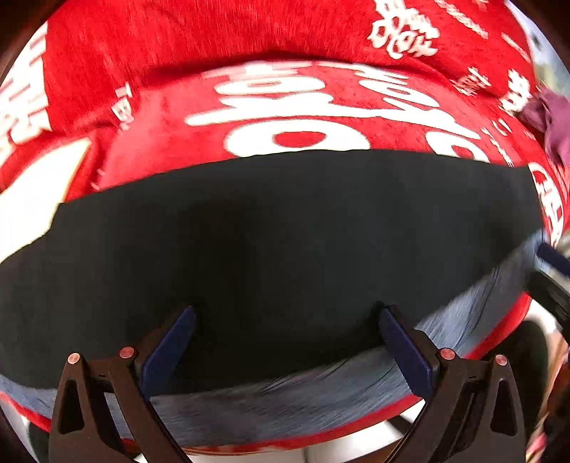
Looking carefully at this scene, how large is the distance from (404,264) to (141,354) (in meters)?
0.138

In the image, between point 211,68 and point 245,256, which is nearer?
point 245,256

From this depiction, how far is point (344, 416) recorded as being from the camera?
89 millimetres

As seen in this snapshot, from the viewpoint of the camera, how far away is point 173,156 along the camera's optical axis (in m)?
0.165

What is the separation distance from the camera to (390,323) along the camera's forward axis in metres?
0.093

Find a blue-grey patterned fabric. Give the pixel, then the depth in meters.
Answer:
(285, 395), 0.092 meters

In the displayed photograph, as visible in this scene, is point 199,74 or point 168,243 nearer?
point 168,243

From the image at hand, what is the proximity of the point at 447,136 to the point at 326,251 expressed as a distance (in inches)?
9.27

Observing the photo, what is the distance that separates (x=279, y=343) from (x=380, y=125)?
0.215 meters

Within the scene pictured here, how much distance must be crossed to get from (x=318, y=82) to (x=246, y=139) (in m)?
0.159

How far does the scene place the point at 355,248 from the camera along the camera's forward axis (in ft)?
0.386

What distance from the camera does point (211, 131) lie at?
0.584 feet

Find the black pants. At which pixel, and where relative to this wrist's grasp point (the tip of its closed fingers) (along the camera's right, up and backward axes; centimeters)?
(278, 232), offset (-0.4, 4.1, 1.2)

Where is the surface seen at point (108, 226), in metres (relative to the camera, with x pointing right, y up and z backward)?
(-0.126, 0.012, -0.117)

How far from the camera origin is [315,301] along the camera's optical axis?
108 mm

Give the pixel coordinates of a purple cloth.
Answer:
(549, 118)

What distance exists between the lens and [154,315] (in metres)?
0.099

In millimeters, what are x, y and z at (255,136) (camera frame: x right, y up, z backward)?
(-27, 92, -172)

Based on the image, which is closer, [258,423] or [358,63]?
[258,423]

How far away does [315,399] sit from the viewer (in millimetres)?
92
